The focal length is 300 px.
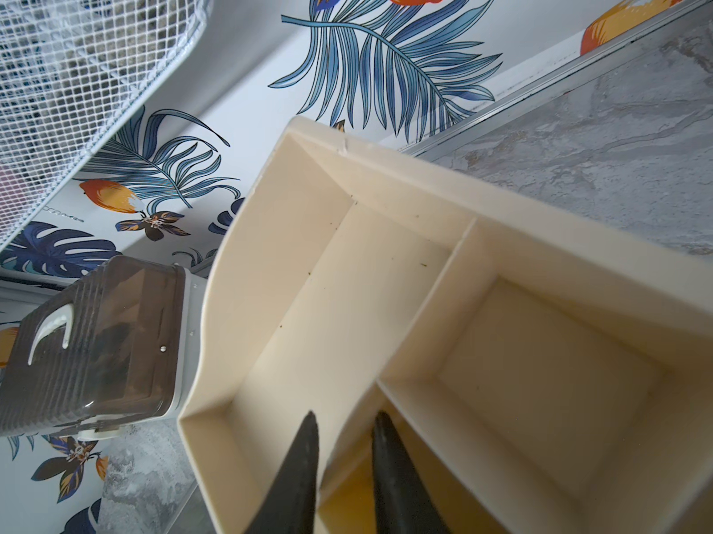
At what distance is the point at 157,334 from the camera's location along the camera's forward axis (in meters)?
0.369

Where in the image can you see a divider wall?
[397,350]

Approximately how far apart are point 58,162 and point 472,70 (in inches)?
17.22

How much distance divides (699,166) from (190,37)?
1.395 ft

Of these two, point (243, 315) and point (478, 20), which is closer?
point (243, 315)

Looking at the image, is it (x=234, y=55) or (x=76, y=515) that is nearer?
(x=234, y=55)

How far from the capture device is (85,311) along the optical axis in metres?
0.353

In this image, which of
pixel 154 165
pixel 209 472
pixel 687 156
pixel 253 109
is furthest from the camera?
pixel 154 165

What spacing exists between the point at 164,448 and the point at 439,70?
712 millimetres

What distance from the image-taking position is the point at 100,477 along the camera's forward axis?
2.080 feet

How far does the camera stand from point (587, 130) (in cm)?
33.4

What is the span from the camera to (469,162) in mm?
392

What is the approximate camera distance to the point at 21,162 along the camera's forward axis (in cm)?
22.1

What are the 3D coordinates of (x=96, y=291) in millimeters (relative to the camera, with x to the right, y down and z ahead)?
(-313, 27, 352)

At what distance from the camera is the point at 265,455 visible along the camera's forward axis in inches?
6.18

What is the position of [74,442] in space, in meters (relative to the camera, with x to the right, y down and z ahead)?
(-0.604, 0.350, 0.630)

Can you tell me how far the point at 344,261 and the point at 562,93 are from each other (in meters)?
0.365

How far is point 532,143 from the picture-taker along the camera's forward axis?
1.179 ft
